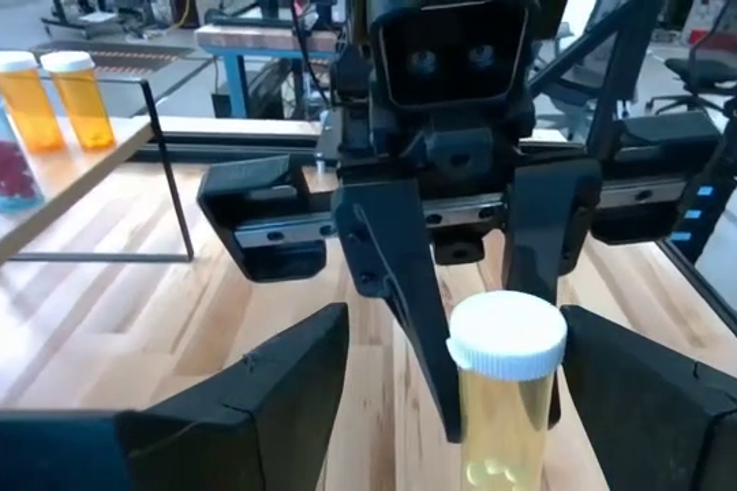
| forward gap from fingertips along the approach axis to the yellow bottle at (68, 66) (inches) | 8.5 |
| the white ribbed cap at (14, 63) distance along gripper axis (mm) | 209 |
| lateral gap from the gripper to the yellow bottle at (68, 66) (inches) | 9.6 to the left |
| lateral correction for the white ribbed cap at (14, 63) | left |
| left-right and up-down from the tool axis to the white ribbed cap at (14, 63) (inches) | 10.8 to the left / 2.8 up |
